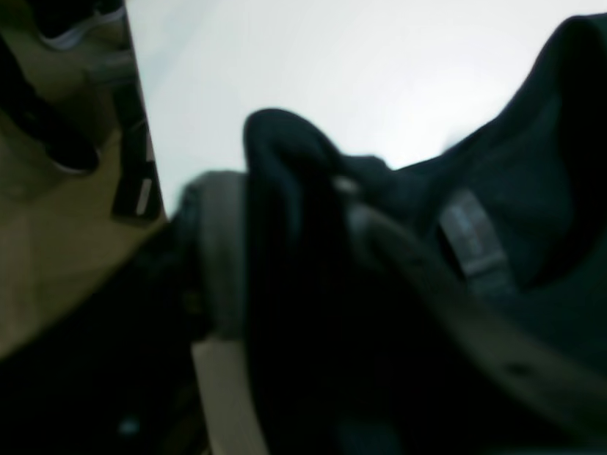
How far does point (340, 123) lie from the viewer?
222 millimetres

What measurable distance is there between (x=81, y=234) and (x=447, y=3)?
1.019 metres

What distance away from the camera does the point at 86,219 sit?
3.332 feet

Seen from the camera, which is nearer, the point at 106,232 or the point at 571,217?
the point at 571,217

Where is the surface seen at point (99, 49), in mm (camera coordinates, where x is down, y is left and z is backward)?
(-508, 583, -1116)

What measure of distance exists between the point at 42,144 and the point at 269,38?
1082mm

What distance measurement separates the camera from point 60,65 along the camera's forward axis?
1.098m

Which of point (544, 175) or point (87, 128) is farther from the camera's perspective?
point (87, 128)

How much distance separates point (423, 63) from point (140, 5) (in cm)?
16.9

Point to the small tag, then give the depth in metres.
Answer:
[475, 248], 0.174 metres

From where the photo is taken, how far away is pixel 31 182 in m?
1.030

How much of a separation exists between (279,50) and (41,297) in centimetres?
100.3

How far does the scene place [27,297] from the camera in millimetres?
955

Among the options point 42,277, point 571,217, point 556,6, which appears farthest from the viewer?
point 42,277

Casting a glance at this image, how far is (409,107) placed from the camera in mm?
227

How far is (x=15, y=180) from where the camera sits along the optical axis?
3.377ft

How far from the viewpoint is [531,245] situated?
0.590ft

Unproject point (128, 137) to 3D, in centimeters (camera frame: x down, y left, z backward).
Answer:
(-24.3, 47.3, -106.4)
